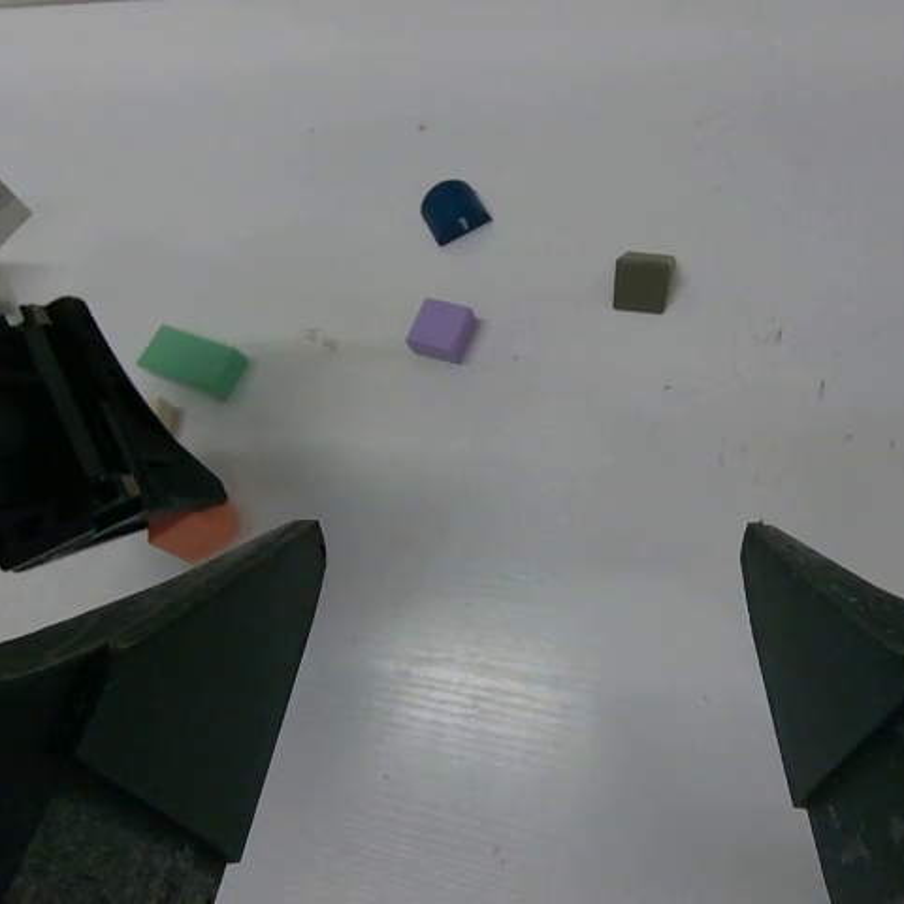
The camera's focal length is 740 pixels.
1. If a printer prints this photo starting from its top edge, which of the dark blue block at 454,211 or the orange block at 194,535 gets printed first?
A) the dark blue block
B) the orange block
A
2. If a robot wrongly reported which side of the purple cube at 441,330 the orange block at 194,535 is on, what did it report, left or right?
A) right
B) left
A
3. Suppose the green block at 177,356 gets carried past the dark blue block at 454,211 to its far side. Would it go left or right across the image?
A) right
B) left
A
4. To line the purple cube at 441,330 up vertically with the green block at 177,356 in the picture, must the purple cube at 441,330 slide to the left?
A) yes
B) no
A
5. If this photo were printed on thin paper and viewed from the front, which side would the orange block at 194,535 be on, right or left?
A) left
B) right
A
